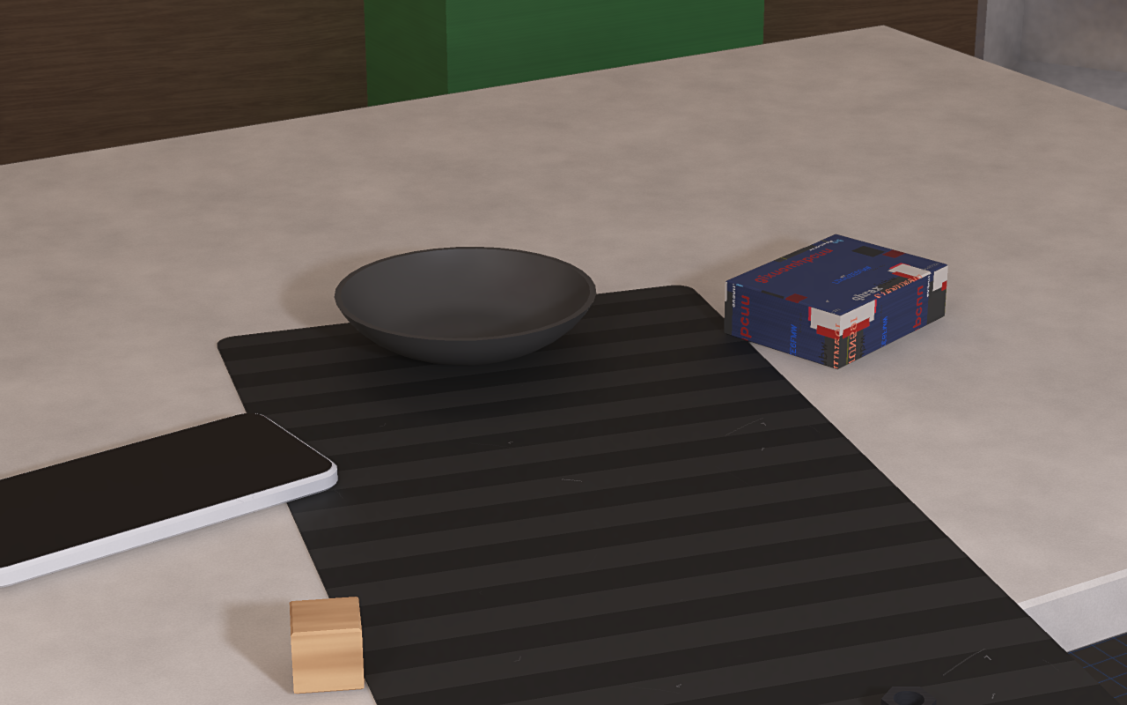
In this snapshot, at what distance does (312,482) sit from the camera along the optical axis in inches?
35.97

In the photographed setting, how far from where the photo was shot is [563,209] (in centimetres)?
125.1

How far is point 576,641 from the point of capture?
807mm

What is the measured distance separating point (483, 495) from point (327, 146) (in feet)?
1.617

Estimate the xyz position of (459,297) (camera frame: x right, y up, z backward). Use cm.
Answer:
(-5.1, 2.7, -110.3)

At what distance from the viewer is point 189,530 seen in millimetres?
885

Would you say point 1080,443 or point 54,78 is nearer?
point 1080,443

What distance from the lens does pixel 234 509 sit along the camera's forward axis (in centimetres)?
89.5

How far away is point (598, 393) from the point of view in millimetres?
1012

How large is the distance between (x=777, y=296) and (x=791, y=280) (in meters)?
0.021

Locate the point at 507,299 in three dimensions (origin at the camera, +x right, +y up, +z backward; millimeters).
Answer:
(-27, 26, -1100)

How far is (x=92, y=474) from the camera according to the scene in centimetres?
91.7

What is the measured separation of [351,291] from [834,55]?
585 millimetres

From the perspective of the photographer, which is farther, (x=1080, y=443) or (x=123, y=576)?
(x=1080, y=443)

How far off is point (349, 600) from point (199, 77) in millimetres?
2870

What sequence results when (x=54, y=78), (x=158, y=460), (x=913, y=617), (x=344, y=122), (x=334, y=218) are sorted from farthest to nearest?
(x=54, y=78) → (x=344, y=122) → (x=334, y=218) → (x=158, y=460) → (x=913, y=617)

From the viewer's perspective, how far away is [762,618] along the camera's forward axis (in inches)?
32.36
